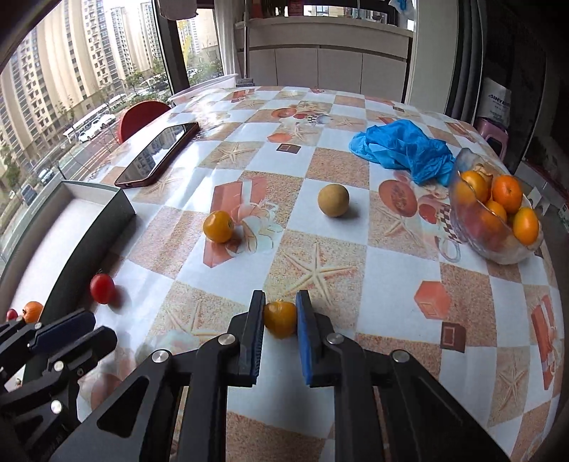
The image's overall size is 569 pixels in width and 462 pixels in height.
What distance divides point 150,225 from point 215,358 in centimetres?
16.4

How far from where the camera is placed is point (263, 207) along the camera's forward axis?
183 millimetres

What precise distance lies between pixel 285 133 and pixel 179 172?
0.146 m

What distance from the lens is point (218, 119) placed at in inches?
12.88

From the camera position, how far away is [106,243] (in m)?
0.165

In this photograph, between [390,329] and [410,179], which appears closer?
[390,329]

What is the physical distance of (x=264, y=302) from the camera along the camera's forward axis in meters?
0.112

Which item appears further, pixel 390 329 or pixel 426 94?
pixel 426 94

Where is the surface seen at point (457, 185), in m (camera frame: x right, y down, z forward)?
(0.156, -0.050, 0.139)

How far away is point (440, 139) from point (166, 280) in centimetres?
43.9

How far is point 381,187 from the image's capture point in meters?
0.192

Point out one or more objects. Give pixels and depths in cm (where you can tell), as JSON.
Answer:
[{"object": "small yellow-orange tomato", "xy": [280, 318], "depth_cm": 10.9}, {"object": "crumpled blue glove", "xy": [402, 149], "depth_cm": 19.3}, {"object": "phone", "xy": [158, 155], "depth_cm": 25.3}, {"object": "tan round fruit", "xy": [333, 200], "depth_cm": 15.7}, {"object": "red chair", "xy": [142, 114], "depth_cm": 69.4}, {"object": "box", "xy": [89, 227]}]

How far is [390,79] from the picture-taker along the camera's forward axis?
0.956m

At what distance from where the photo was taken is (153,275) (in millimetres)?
150

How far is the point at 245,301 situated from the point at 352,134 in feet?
0.839

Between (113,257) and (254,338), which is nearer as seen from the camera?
(254,338)

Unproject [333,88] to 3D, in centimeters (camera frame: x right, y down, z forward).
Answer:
(36.1, -102.9, 116.1)

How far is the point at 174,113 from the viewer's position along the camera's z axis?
38.7 cm
